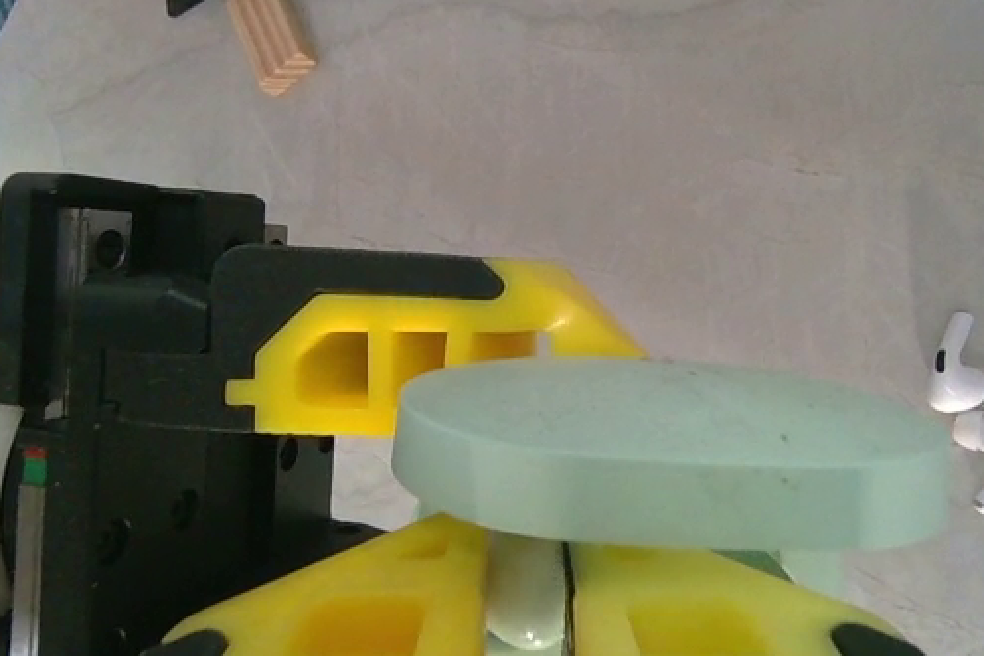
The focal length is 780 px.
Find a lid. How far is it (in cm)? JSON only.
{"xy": [672, 453], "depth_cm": 6.7}
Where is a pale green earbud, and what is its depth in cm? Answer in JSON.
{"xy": [528, 611], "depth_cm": 8.6}
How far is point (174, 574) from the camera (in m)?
0.125
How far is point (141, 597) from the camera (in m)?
0.119
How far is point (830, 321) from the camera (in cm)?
26.9
